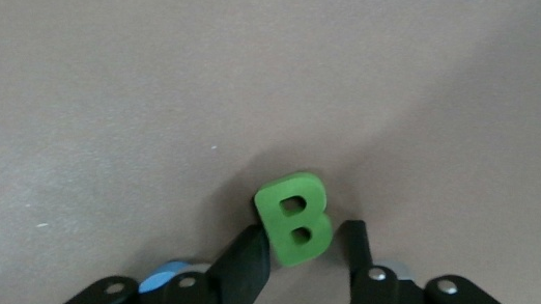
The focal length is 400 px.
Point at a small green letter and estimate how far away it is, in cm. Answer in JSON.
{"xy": [291, 203], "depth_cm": 15.0}
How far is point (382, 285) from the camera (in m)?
0.111
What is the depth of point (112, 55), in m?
0.147
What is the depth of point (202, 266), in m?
0.146
